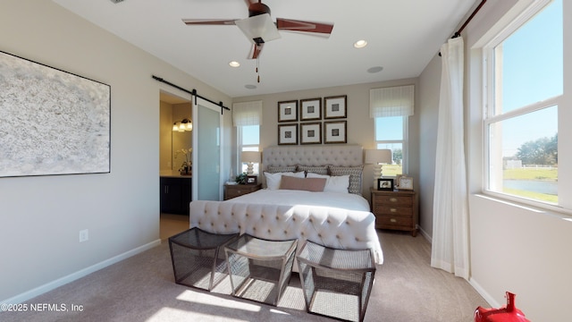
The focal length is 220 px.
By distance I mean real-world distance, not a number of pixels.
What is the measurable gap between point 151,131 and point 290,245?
2.53 meters

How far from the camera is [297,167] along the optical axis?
443 cm

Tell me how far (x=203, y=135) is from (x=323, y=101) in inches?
97.6

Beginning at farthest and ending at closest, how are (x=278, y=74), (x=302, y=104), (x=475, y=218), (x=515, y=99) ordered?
1. (x=302, y=104)
2. (x=278, y=74)
3. (x=475, y=218)
4. (x=515, y=99)

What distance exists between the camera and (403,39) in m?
2.70

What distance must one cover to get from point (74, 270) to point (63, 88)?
1826 millimetres

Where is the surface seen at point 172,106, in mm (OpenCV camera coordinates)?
(-2880, -1366, 5453)

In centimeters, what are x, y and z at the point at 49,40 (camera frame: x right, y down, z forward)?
(-222, -113, 203)

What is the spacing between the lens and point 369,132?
418cm

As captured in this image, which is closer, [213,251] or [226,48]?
[213,251]

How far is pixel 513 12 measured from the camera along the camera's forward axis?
1635 millimetres

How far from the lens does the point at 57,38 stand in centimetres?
208

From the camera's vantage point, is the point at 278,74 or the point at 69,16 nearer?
the point at 69,16

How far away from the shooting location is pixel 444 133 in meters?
2.36

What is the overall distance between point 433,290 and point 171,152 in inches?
223

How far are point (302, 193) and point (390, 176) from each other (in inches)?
75.6

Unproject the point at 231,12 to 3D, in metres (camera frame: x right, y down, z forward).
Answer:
(-0.55, -1.51, 2.19)

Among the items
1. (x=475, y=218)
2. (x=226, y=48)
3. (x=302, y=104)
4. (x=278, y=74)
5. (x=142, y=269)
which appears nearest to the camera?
(x=475, y=218)

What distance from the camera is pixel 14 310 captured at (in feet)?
5.69

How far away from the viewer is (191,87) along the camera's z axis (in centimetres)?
379

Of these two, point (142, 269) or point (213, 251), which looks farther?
point (142, 269)

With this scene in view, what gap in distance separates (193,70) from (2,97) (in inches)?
88.0

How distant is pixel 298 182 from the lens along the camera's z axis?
3758mm
